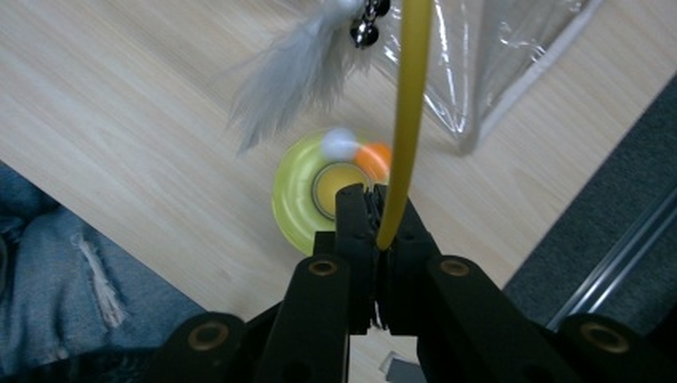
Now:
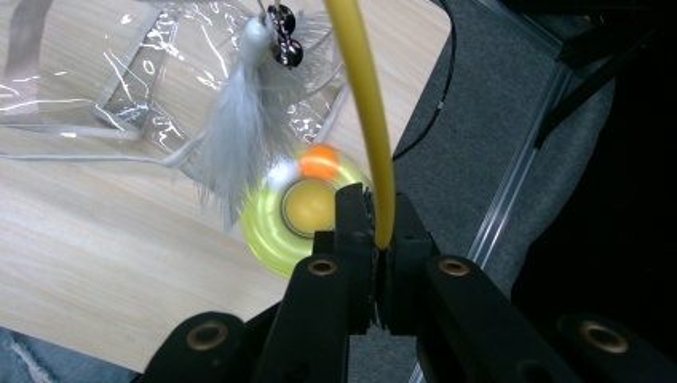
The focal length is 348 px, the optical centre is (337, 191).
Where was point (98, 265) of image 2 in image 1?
[205, 161]
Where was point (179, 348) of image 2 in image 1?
on the gripper
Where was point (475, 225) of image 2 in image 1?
[597, 253]
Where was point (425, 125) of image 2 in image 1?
hidden
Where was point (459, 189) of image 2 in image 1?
[588, 204]
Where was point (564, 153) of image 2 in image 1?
out of view
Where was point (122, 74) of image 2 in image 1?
out of view
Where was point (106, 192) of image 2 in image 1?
[238, 59]
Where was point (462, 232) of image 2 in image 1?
[579, 256]
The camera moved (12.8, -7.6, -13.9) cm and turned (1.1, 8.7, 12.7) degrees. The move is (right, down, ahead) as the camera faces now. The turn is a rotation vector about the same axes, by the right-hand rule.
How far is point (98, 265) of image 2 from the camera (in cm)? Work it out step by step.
Match in image 1: (205, 161)
Lens distortion: small
Corrected for the turn = (205, 161) rotated by (-1.1, -8.7, -12.7) degrees = (138, 204)
Disparity in y = 204 - 265 = -61 px
Pixels from centre = 204 - 191 = 13 px
Depth = (focal length × move down - pixels from centre × move ahead) / disparity = (348 × (-7.6) - 13 × (-13.9)) / (-61) = (-2644.8 - (-180.7)) / (-61) = -2464.1 / (-61) = 40.4 cm
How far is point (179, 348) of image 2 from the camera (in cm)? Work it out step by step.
Match in image 1: it moves with the camera, so can't triangulate
Depth by eye ≈ 5.3 cm
